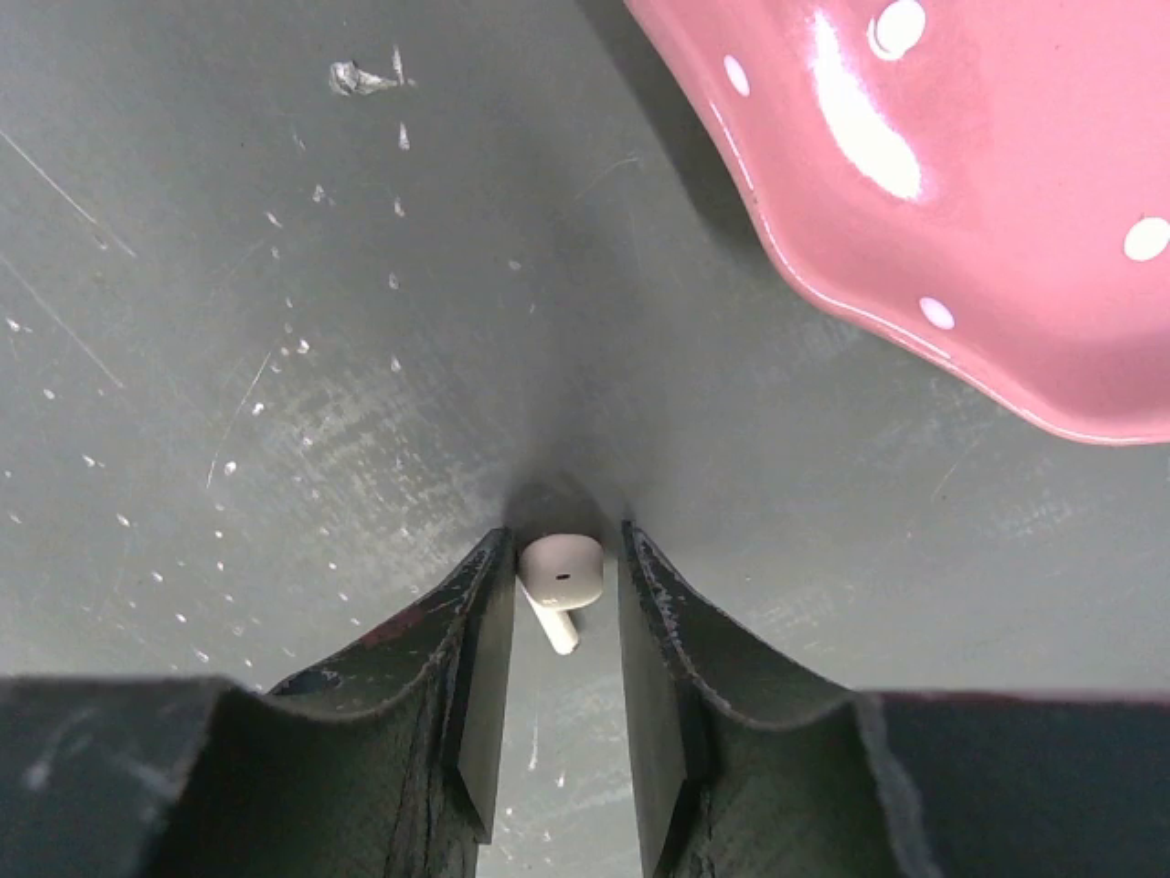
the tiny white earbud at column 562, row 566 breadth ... 1.5 cm.
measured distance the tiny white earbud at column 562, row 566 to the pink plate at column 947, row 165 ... 9.5 cm.
